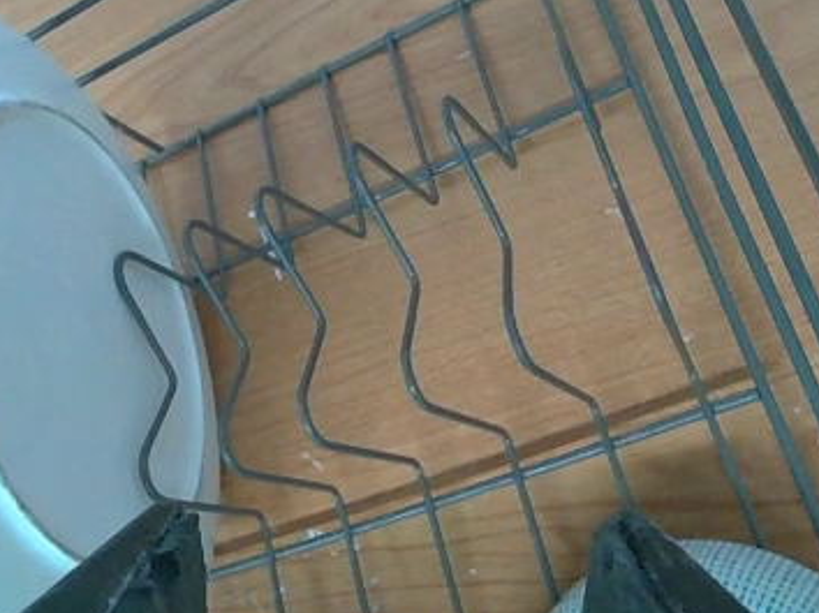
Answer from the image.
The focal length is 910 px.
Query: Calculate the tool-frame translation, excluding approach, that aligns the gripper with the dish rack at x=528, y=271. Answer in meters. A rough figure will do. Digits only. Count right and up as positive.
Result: [0.04, -0.08]
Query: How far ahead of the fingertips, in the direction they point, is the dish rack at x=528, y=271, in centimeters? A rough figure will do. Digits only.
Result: 20
